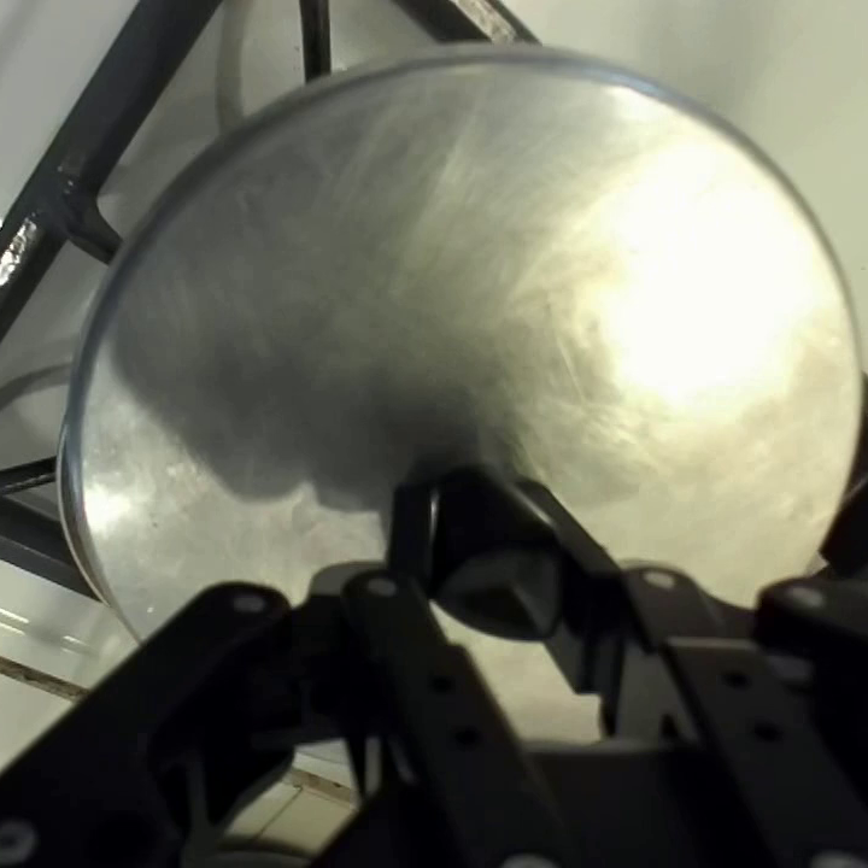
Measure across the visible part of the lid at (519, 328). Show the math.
True size ≈ 14.1 cm
Edges: (81, 353), (848, 310)
Apparent size = √((848 - 81)² + (353 - 310)²) = 768 px
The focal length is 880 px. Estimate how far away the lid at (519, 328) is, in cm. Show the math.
Depth = focal length × true size / apparent size = 880 × 14.1 / 768 = 16.2 cm
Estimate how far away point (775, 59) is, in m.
0.313
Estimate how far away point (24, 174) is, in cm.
27.8
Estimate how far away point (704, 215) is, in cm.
15.5
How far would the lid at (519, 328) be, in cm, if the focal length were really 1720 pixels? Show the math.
Depth = focal length × true size / apparent size = 1720 × 14.1 / 768 = 31.6 cm
